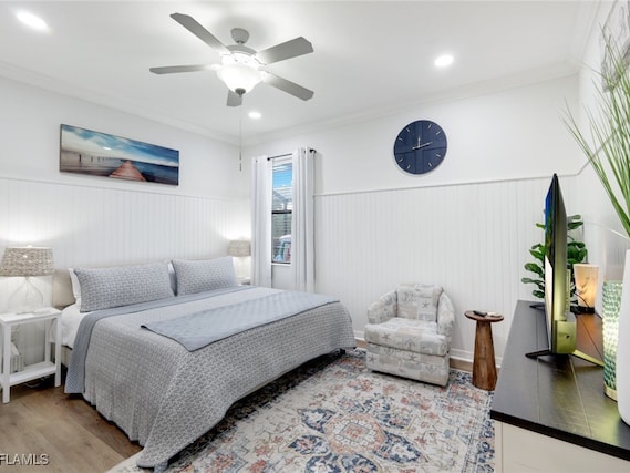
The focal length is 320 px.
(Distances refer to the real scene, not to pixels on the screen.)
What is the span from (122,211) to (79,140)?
79cm

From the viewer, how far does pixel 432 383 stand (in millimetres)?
2617

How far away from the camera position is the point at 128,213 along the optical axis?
3636mm

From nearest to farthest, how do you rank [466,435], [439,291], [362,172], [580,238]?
[466,435] < [580,238] < [439,291] < [362,172]

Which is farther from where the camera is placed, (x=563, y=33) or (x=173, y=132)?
(x=173, y=132)

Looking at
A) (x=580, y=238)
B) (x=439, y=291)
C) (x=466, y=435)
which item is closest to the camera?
(x=466, y=435)

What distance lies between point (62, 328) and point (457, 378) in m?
3.47

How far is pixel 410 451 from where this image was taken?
1848 millimetres

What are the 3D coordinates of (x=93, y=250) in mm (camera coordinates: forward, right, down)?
(3340, -2261, 148)

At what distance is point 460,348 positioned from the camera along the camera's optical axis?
3147 millimetres

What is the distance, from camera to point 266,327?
2430mm

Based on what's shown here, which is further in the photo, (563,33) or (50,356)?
(50,356)

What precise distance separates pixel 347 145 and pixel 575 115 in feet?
7.33

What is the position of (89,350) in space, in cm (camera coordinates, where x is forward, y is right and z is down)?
(244, -169, 85)

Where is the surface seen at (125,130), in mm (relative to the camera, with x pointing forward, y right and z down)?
(3622, -2103, -1183)

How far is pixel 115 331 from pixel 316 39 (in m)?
2.57

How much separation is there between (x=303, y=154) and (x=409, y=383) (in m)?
2.88

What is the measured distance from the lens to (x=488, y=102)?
3018 mm

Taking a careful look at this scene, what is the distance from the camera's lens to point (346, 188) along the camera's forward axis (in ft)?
12.8

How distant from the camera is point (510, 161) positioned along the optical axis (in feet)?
9.54

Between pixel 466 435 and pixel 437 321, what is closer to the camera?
pixel 466 435

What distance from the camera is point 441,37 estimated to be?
2.30 meters

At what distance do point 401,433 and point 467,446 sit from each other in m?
0.39
